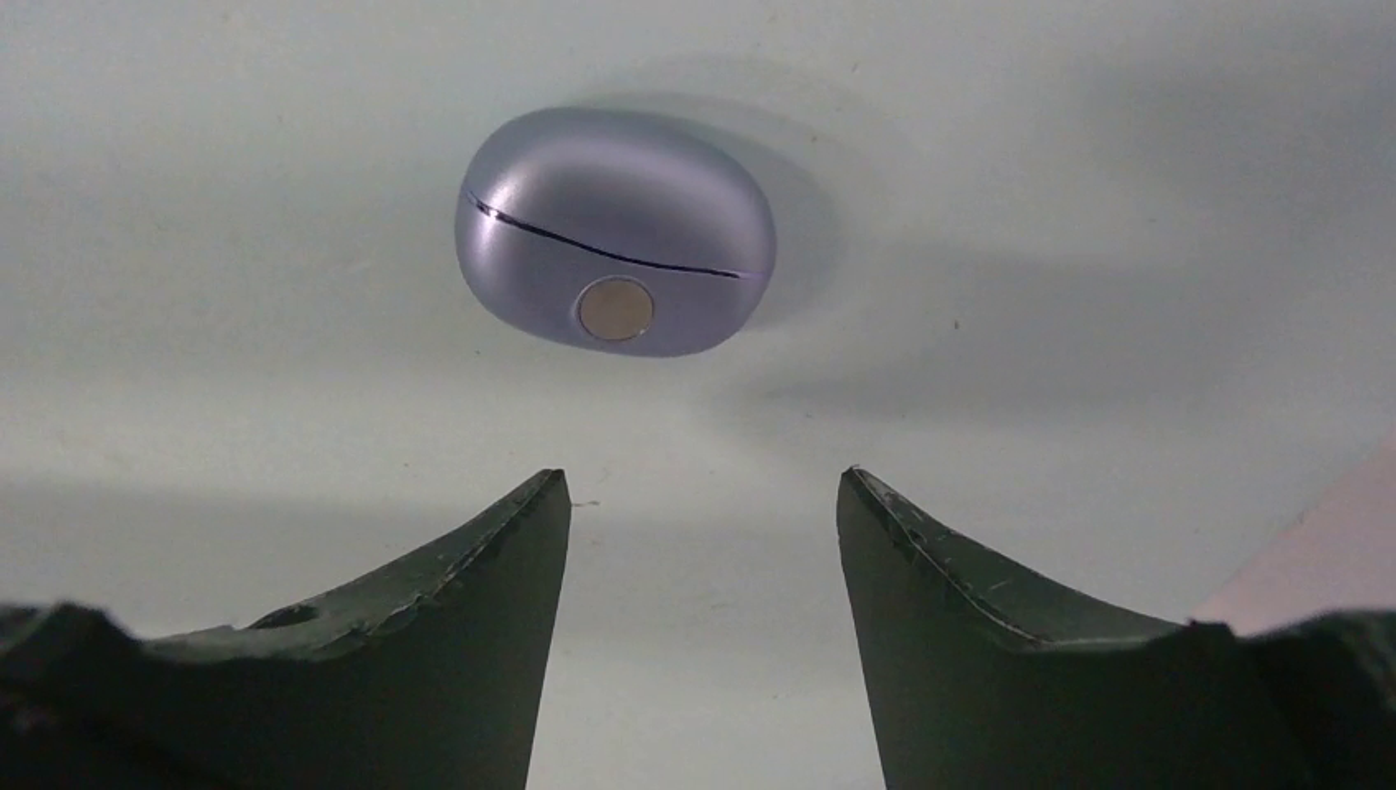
A gripper closing on the lavender charging case at column 613, row 218 needs an opening of about 62 millimeters.
The lavender charging case at column 613, row 218 appears at a camera distance of 131 millimeters.
